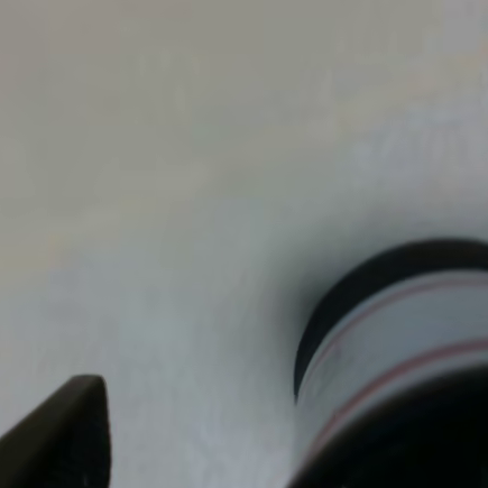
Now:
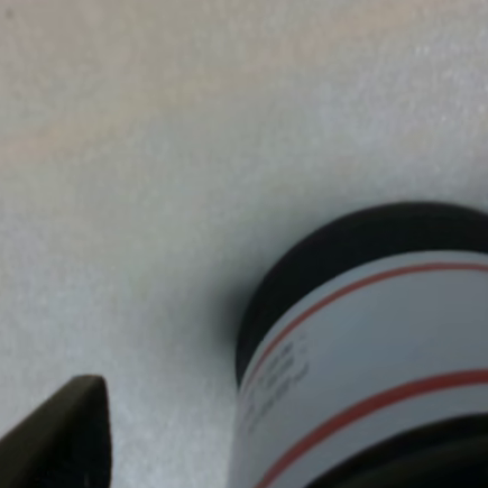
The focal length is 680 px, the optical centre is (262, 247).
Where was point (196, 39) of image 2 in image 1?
[254, 117]
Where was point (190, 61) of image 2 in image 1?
[249, 133]
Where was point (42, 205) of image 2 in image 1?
[131, 257]
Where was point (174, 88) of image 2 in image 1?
[237, 155]
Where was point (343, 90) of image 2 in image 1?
[375, 149]
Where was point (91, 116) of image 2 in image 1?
[171, 182]
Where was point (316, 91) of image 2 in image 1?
[352, 151]
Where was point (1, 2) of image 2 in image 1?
[102, 98]
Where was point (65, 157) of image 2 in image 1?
[150, 216]
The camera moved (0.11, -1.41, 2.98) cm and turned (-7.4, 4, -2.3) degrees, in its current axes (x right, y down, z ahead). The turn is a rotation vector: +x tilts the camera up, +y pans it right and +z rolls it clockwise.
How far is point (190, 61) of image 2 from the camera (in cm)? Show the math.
Same point in image 1: (249, 133)
Lens distortion: small
Corrected for the turn = (249, 133) rotated by (7.4, -4, 2.3) degrees = (207, 38)
Disparity in y = 38 − 61 = -23 px
Pixels from centre = 38 − 247 = -209 px
Depth = (focal length × move down − pixels from centre × move ahead) ÷ disparity = (680 × (-1.41) − (-209) × 2.98) ÷ (-23) = (-958.8 − (-622.82)) ÷ (-23) = -335.98 ÷ (-23) = 14.6 cm
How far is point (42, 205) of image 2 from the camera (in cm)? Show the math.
Same point in image 1: (131, 257)
Lens distortion: small
Corrected for the turn = (131, 257) rotated by (7.4, -4, 2.3) degrees = (81, 162)
Disparity in y = 162 − 205 = -43 px
Pixels from centre = 162 − 247 = -85 px
Depth = (focal length × move down − pixels from centre × move ahead) ÷ disparity = (680 × (-1.41) − (-85) × 2.98) ÷ (-43) = (-958.8 − (-253.3)) ÷ (-43) = -705.5 ÷ (-43) = 16.4 cm
